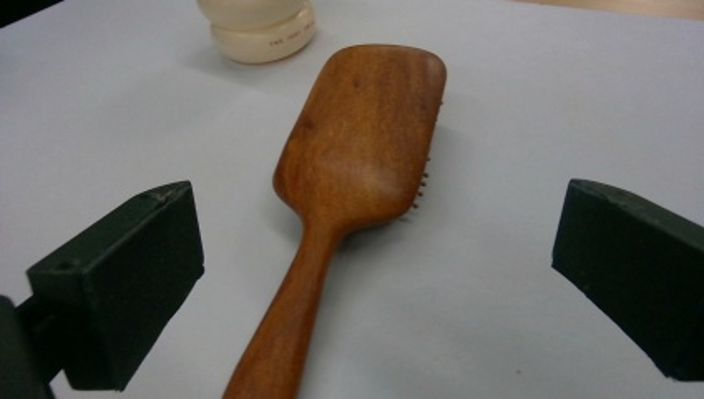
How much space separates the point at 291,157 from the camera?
204mm

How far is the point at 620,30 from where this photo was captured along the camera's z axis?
0.314 m

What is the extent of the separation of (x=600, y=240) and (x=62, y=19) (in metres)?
0.635

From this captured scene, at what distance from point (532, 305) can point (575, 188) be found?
111 mm

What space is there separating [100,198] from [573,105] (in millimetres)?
345

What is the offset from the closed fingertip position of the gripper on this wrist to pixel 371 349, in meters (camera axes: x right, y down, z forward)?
(0.000, 0.064, 0.057)

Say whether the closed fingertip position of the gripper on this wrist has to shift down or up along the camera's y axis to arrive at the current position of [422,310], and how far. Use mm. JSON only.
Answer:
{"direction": "down", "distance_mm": 48}

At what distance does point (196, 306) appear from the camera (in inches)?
7.57

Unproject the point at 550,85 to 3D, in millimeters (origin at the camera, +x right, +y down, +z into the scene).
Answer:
(154, -88, 278)

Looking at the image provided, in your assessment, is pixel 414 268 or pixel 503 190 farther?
pixel 503 190

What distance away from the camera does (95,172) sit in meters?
0.271

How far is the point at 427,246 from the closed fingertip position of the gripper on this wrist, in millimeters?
97

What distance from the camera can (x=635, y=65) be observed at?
0.281m

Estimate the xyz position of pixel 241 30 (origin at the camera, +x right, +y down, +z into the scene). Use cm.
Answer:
(-9.7, -14.9, 31.8)

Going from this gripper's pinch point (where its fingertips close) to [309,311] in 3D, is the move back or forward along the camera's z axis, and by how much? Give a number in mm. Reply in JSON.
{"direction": "forward", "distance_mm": 52}

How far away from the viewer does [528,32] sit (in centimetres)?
32.9

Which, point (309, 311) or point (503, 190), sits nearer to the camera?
point (309, 311)

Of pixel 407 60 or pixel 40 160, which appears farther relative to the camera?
pixel 40 160

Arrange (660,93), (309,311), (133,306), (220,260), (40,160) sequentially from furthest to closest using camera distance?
(40,160) > (660,93) > (220,260) > (309,311) > (133,306)

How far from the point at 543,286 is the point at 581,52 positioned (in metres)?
0.227

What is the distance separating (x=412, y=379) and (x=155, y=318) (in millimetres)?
123

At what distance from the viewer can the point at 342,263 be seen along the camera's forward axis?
20.0cm

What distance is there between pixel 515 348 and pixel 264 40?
304 millimetres

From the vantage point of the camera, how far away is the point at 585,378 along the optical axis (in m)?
0.151

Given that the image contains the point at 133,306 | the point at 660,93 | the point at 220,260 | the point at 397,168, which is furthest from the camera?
the point at 660,93

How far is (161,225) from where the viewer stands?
0.073 meters

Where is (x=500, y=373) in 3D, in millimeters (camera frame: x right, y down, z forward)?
(65, 76, 156)
